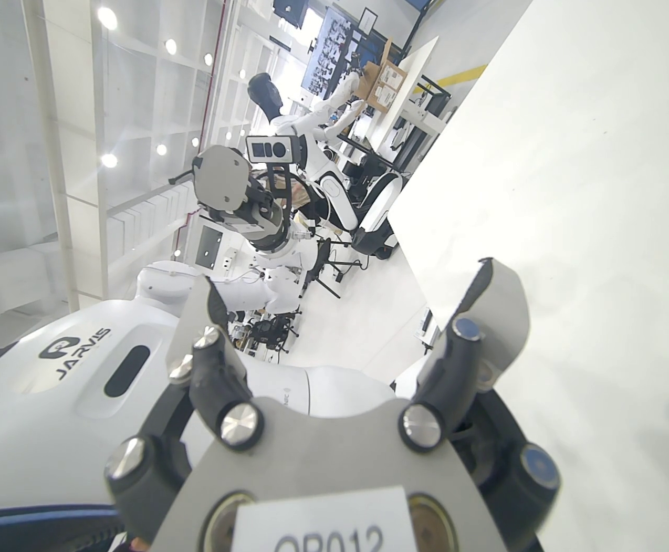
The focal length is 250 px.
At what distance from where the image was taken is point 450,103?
195.8 centimetres

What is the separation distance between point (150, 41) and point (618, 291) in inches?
215.30

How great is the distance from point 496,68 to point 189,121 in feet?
19.862

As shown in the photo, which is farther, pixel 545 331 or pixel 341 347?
pixel 341 347

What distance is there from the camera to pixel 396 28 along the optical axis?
3970 mm

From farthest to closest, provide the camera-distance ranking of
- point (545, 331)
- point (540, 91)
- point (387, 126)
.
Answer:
point (387, 126)
point (540, 91)
point (545, 331)

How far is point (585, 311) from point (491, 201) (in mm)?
194

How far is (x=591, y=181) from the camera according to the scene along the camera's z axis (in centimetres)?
22.1

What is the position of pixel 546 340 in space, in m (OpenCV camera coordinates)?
(0.194, 0.058, 0.214)

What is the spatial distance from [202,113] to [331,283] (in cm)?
491.5

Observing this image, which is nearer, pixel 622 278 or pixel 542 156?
pixel 622 278

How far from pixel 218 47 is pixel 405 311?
619.0cm

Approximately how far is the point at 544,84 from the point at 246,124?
259.58 inches

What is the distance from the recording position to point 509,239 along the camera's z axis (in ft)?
0.936

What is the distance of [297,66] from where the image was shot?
4747 millimetres

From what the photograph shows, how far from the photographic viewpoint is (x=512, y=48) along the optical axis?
408 mm

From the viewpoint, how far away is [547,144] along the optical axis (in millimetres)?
278

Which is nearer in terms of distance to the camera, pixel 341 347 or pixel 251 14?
pixel 341 347

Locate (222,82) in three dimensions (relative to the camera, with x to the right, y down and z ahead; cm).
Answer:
(-234.9, -414.8, 481.7)

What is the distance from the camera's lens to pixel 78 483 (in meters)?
0.264

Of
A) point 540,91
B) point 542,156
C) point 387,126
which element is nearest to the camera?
point 542,156

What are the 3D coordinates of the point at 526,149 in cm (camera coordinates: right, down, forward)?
(26.1, -17.1, 30.3)

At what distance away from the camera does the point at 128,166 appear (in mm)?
3969
